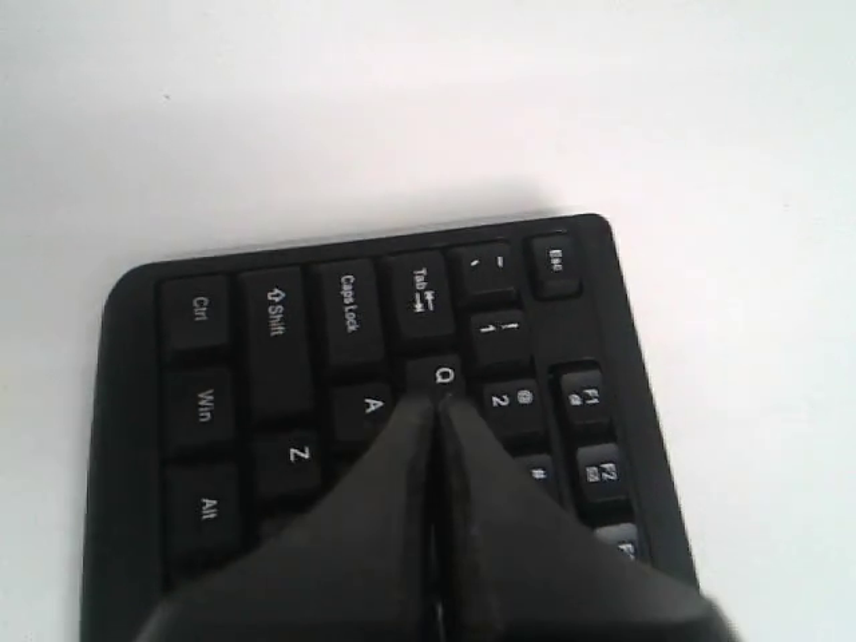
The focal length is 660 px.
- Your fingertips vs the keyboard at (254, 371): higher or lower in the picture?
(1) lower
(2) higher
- (1)
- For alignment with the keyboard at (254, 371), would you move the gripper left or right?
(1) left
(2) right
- (1)
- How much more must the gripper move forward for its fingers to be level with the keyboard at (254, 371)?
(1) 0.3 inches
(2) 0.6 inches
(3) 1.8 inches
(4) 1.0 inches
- (3)
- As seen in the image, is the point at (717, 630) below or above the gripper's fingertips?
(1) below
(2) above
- (1)
